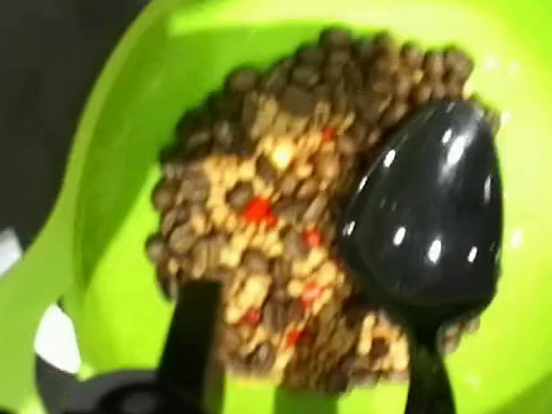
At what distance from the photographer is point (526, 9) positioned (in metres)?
0.282

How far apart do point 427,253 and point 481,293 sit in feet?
0.079

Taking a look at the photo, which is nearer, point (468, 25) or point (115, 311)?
point (115, 311)

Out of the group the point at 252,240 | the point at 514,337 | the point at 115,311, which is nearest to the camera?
the point at 115,311

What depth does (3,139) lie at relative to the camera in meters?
0.280

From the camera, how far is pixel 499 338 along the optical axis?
0.312 m

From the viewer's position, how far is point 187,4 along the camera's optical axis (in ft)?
0.784

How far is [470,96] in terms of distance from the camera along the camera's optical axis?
30.2 cm

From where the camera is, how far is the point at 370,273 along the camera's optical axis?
0.292 meters

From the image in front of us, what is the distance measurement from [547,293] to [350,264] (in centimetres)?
7.0

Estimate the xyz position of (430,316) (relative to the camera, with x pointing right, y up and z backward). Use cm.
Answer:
(4.9, -3.5, -29.0)

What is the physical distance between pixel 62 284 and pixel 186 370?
0.085m

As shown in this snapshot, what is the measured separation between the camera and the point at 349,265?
0.975 feet

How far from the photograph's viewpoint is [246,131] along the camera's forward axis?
28.6 cm

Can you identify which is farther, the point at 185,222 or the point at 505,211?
the point at 505,211

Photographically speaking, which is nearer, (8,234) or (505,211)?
(8,234)

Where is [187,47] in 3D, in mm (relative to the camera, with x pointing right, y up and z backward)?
(-25, 46, -266)

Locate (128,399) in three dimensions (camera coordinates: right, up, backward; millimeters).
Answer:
(-18, -24, -115)

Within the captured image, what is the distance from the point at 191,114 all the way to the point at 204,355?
6.26 inches

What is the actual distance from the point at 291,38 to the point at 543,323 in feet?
0.415

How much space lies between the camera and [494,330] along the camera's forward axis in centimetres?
31.3

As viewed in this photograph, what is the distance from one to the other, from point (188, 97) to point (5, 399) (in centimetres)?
11.0

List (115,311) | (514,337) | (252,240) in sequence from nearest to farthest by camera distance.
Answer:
(115,311) → (252,240) → (514,337)
